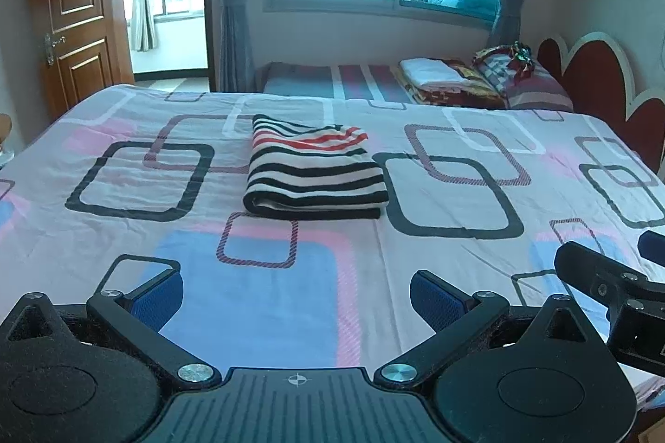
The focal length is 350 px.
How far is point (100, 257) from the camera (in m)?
0.432
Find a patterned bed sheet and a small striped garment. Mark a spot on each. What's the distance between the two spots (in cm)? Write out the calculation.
Patterned bed sheet: at (112, 231), depth ≈ 47.7 cm
Small striped garment: at (314, 170), depth ≈ 60.3 cm
Gap across the image ≈ 32.8 cm
Depth gap = 60.3 − 47.7 = 12.6 cm
Total distance = √(gap across the image² + depth gap²) = √(32.8² + 12.6²) = 35.1 cm
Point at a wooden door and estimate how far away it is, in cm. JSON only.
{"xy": [75, 3], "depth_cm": 158.7}
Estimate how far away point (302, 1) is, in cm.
202.6
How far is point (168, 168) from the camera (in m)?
0.633
